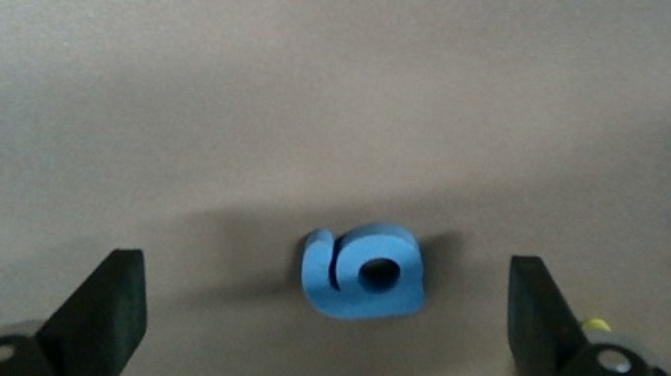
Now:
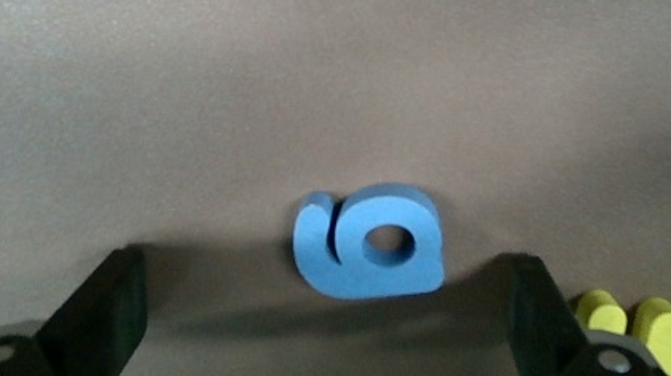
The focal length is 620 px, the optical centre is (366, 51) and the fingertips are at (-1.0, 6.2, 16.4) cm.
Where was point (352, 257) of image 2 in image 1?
[349, 284]
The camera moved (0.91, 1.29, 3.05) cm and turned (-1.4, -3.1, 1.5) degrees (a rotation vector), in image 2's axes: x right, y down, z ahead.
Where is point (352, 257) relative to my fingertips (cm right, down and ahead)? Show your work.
Same point in image 1: (349, 284)
Lens distortion: small
Without the rotation = (349, 284) rotated by (1.4, 3.1, -1.5) degrees = (388, 267)
Shift in x = 388 - 352 = 36 px
Pixels from centre = 388 - 366 = 22 px
Depth = (focal length · move right - pixels from centre · move ahead) / shift = (620 · 0.91 - 22 · 3.05) / 36 = (564.2 - 67.1) / 36 = 497.1 / 36 = 13.8 cm
Right of the camera = (x - centre x) · depth / focal length = (352 - 366) · 13.8 / 620 = -0.3 cm
Down from the camera = (y - centre y) · depth / focal length = (257 - 51) · 13.8 / 620 = 4.6 cm
Offset = (right, down, depth) - fingertips = (-0.3, 4.6, 13.8) - (-1.0, 6.2, 16.4) = (0.7, -1.6, -2.6) cm
Would closing now pinch that exact spot? no
